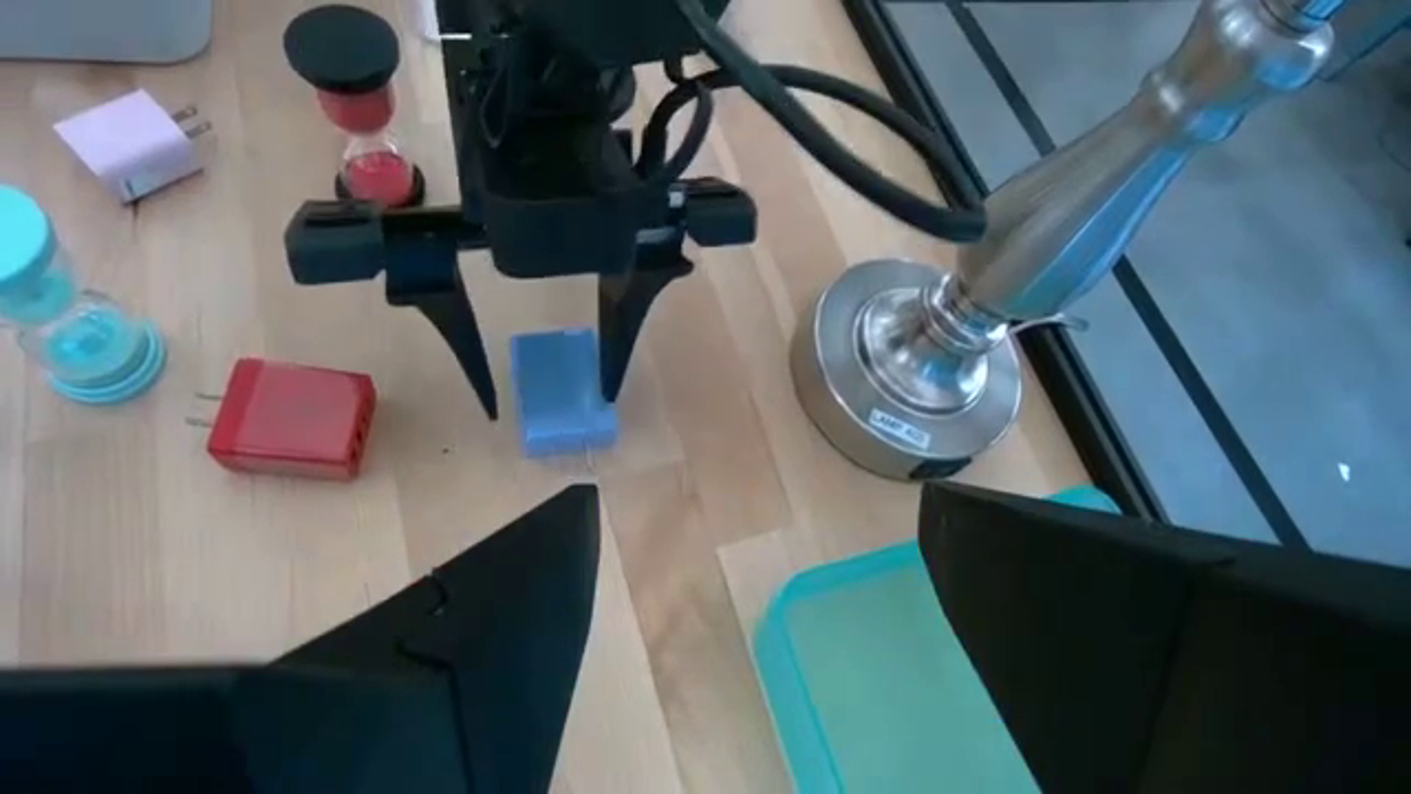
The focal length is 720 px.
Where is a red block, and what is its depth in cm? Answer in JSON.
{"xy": [292, 426], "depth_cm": 31.0}
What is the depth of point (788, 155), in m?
0.486
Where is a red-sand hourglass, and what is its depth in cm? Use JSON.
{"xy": [340, 40], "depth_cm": 31.0}
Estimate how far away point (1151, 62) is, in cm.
225.0
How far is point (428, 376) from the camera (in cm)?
36.2
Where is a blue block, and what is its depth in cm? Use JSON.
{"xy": [565, 411], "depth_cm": 34.5}
